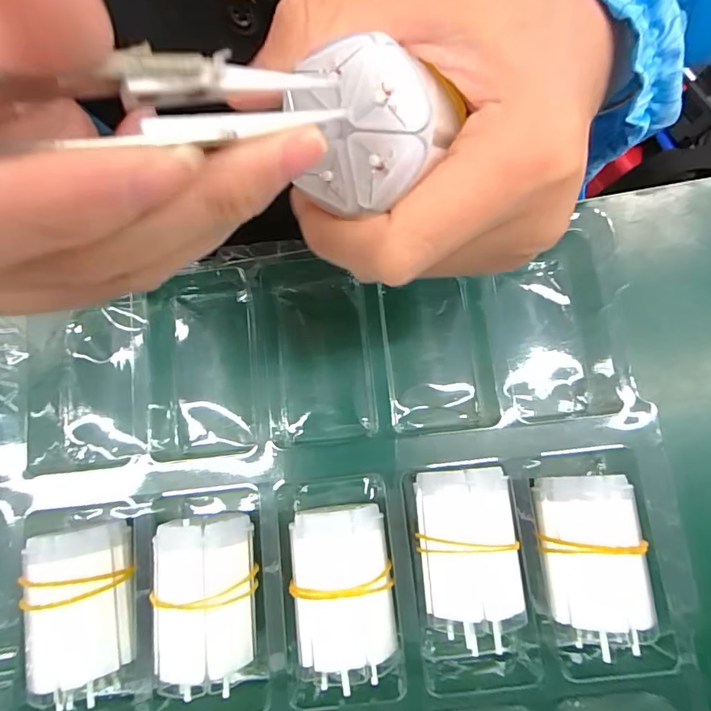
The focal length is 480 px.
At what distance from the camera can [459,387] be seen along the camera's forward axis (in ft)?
0.754

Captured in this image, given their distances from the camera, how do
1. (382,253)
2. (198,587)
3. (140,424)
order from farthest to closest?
(140,424) > (198,587) > (382,253)

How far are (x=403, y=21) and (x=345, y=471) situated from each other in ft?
0.578

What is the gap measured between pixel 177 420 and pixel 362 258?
0.158m

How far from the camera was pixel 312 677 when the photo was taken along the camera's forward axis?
0.186 m

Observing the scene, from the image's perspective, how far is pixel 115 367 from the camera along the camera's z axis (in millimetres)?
239

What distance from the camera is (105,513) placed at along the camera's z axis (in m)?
0.224

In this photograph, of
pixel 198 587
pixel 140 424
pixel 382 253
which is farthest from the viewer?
pixel 140 424

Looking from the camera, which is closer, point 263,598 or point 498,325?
point 263,598

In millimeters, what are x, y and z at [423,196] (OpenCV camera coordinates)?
(15, -36, 107)

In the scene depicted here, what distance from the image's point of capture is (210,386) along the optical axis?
240mm

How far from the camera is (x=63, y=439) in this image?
0.749 ft

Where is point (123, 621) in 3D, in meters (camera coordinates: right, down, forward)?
(-0.092, 0.106, 0.193)

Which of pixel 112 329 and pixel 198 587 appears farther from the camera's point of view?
pixel 112 329

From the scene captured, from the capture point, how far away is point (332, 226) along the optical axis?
11.7 centimetres

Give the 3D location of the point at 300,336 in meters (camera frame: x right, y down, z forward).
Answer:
(-0.027, -0.009, 0.237)

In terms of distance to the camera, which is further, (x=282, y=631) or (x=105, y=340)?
(x=105, y=340)

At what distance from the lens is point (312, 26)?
0.110 metres

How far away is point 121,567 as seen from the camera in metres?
0.196

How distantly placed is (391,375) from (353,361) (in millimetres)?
20

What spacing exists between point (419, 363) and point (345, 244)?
0.126m

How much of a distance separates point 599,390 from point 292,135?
0.638 feet

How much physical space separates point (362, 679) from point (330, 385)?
121 mm
